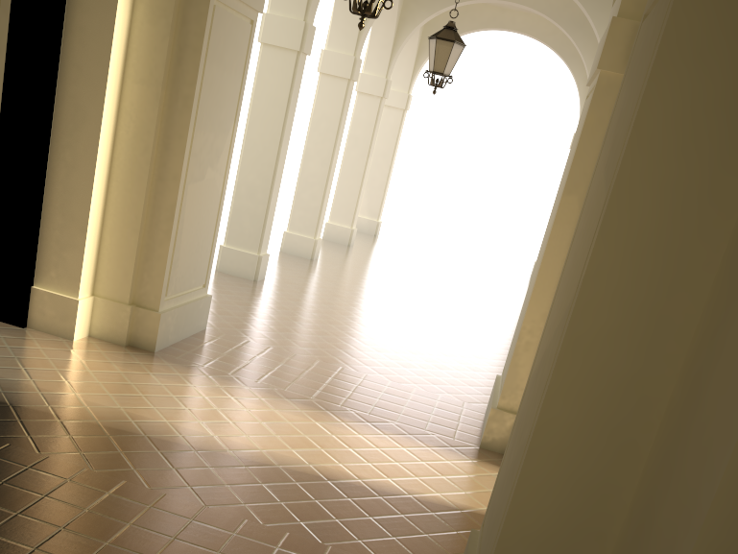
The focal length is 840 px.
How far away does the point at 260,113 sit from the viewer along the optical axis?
537 inches

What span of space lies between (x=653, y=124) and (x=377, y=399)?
5.95 m

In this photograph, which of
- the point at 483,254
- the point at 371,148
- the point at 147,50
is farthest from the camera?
the point at 483,254

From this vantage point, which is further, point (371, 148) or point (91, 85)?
point (371, 148)

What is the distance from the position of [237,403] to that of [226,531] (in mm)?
2578

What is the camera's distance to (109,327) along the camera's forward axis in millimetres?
8700

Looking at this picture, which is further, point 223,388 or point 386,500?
point 223,388

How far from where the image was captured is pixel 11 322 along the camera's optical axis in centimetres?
848

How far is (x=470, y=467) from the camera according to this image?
24.9 ft

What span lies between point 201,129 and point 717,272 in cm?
632

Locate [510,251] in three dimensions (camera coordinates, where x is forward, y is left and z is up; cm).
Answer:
(3103, -506, 87)

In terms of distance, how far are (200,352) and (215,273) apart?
4795mm

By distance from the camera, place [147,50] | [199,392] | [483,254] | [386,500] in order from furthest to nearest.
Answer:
[483,254], [147,50], [199,392], [386,500]

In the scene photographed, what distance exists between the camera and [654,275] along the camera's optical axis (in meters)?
3.48

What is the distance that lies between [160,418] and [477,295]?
479 inches

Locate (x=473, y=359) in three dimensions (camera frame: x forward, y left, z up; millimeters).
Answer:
(12061, -1496, -1181)

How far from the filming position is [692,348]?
11.2ft

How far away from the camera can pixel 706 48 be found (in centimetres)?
337

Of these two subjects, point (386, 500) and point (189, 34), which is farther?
point (189, 34)

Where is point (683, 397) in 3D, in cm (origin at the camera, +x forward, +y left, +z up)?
(329, -122, -47)

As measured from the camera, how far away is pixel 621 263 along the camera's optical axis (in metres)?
3.50

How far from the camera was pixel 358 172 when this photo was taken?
2121 cm

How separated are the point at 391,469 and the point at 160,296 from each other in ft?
10.5
